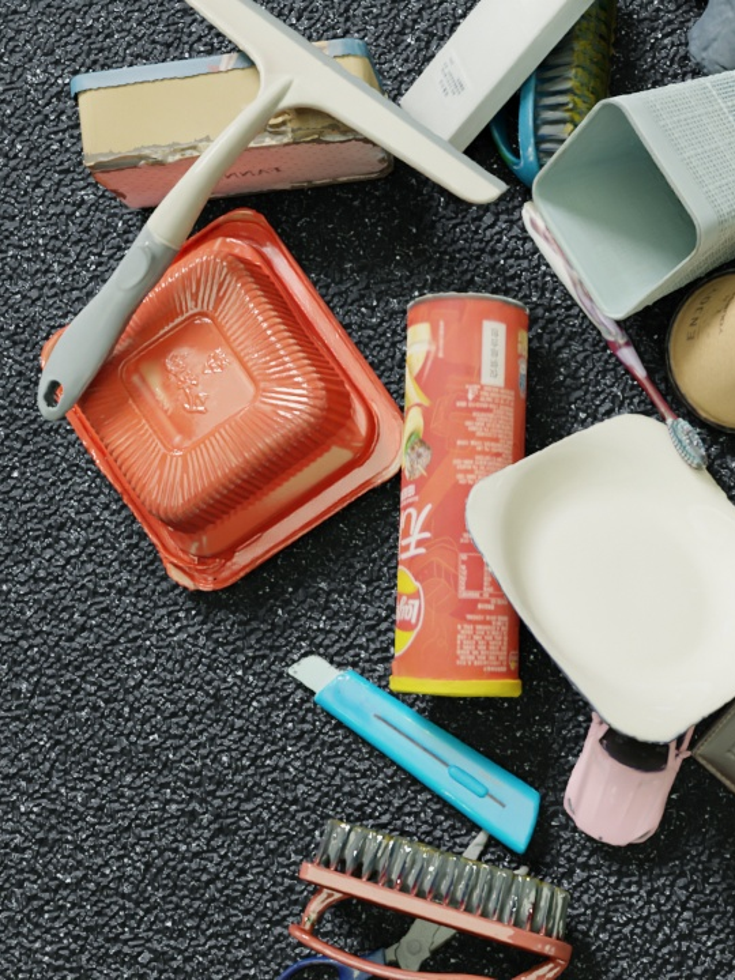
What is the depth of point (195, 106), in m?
0.683
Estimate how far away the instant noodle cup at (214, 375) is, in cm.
70.2
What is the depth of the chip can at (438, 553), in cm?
68.3
